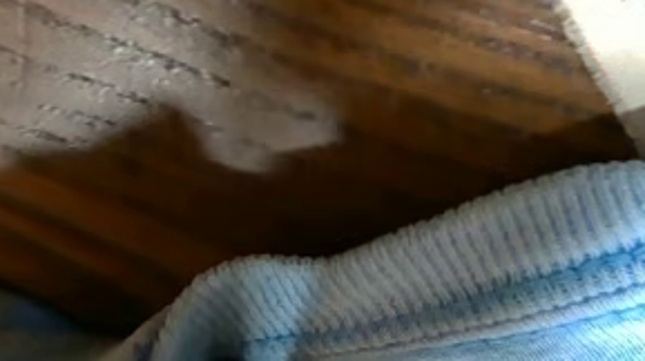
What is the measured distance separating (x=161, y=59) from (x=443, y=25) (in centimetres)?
2.7

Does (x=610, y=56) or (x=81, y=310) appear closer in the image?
(x=610, y=56)

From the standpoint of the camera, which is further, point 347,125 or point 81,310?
point 81,310

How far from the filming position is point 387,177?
0.077 metres

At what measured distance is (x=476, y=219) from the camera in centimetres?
7.6

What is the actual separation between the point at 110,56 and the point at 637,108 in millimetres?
51

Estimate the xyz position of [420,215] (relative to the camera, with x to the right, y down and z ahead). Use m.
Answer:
(0.010, 0.004, 0.080)

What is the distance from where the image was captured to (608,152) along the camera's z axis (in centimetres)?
7.3

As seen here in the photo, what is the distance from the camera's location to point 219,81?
0.235ft

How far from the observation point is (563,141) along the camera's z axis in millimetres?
73

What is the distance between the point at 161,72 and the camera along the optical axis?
7.2 centimetres

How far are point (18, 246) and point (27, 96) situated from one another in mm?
23

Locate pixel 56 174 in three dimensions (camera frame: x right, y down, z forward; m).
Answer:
(-0.031, -0.001, 0.081)

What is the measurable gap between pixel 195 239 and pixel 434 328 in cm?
2.9

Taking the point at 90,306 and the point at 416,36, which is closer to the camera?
the point at 416,36

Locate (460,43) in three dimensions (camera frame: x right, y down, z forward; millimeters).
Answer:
(13, -13, 67)

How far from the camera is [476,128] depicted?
0.073 metres

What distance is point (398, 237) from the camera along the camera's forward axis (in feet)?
0.261

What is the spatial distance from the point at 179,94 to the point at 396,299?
0.033 m

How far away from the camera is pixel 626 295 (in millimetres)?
78
